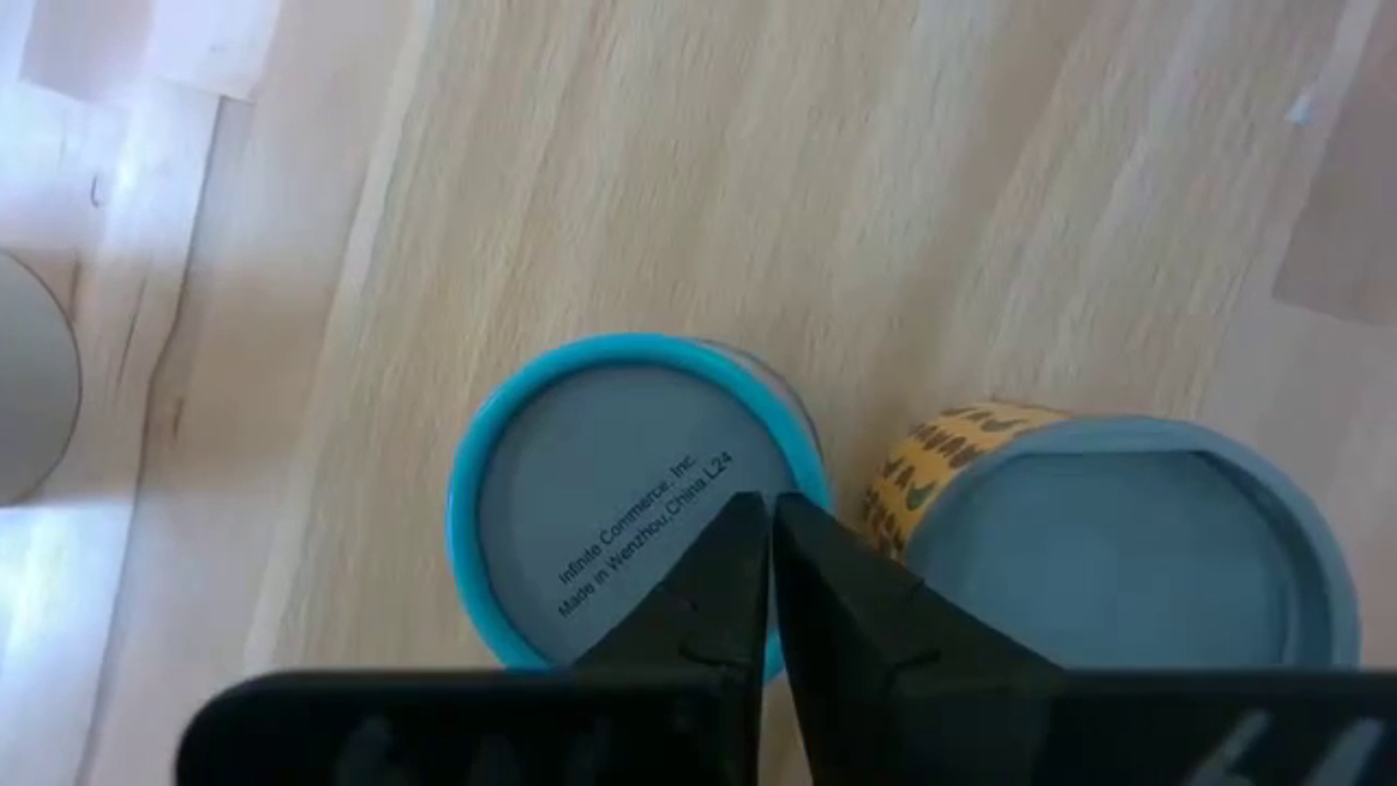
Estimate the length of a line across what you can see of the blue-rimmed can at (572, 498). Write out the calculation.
Actual size: about 6.1 cm
Edge pixels: (454, 575), (772, 371)
Apparent size = sqrt((772 - 454)^2 + (575 - 371)^2) = 378 px
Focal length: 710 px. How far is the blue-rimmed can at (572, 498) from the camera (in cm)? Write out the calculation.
Depth = focal length * actual size / apparent size = 710 * 6.1 / 378 = 11.5 cm
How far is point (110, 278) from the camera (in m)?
0.233
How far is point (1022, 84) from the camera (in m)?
0.153
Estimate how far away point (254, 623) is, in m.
0.232
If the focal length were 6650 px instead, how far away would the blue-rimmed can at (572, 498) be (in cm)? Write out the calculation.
Depth = focal length * actual size / apparent size = 6650 * 6.1 / 378 = 107.3 cm
